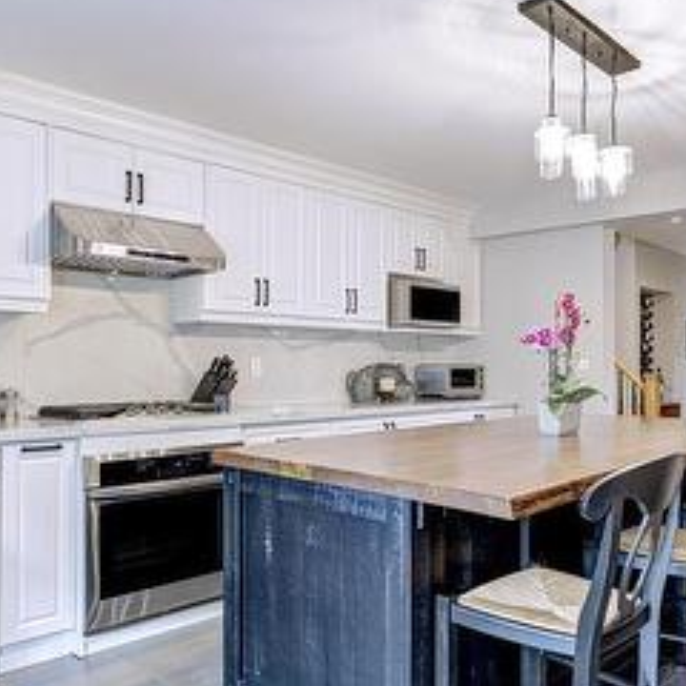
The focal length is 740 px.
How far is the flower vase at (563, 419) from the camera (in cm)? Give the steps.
Endpoints: (538, 419), (581, 419)
True size ≈ 15.8 cm
Apparent size = 581 − 538 = 43 px
Depth = focal length × true size ÷ apparent size = 740 × 15.8 ÷ 43 = 271.9 cm
